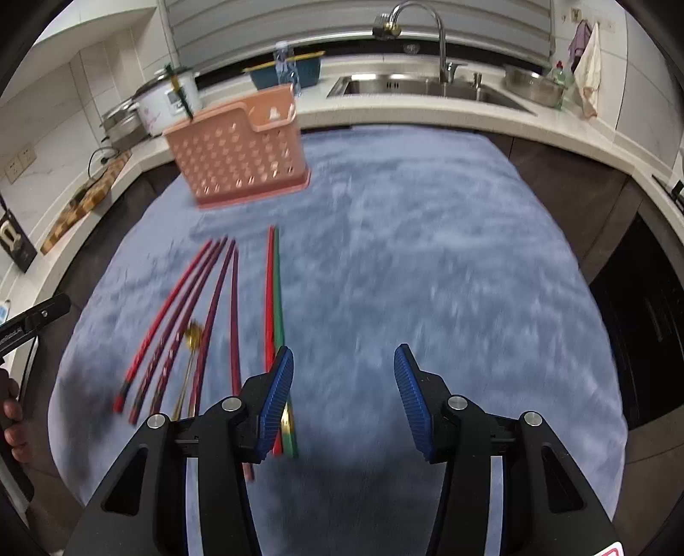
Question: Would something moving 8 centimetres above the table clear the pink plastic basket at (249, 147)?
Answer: No

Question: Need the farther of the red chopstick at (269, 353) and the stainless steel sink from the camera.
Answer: stainless steel sink

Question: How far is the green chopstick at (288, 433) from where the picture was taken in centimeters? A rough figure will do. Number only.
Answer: 16

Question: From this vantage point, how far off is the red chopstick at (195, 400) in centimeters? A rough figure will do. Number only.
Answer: 18

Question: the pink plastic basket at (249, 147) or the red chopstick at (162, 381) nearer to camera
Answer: red chopstick

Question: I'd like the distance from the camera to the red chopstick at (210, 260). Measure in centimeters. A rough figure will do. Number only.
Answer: 28

